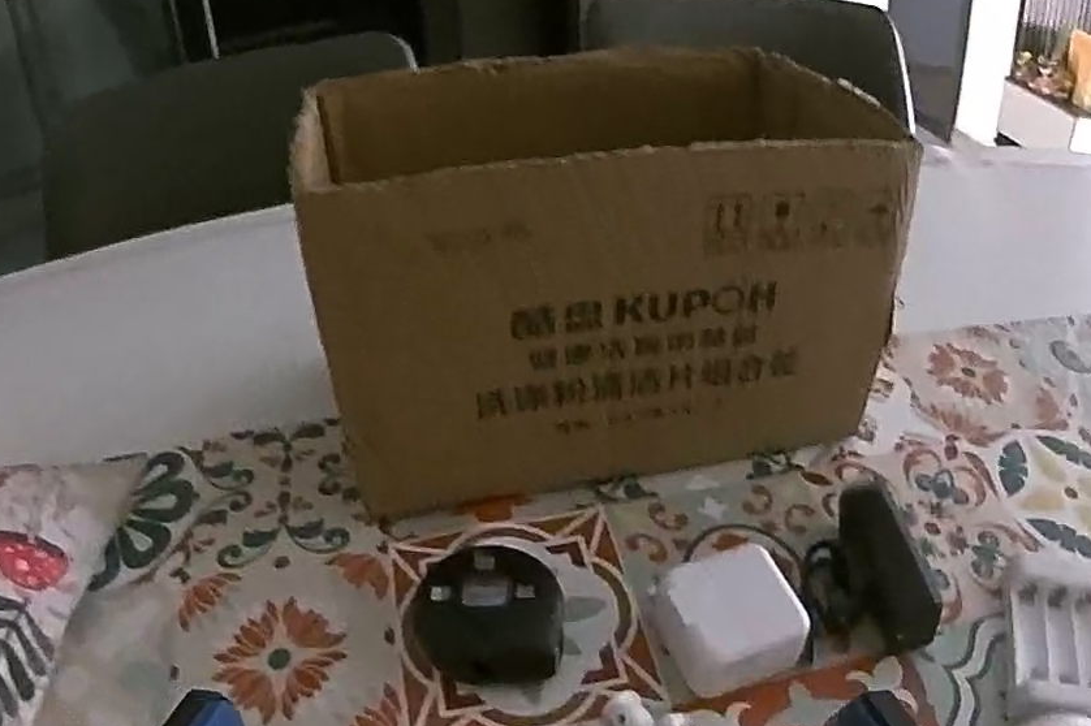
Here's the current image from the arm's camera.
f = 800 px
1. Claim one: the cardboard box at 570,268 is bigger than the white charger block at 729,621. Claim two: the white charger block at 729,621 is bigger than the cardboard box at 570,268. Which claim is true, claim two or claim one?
Claim one.
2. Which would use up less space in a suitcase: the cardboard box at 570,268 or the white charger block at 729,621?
The white charger block.
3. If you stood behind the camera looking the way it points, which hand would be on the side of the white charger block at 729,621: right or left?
Right.
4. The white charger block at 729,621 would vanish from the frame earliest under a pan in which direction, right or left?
Left.
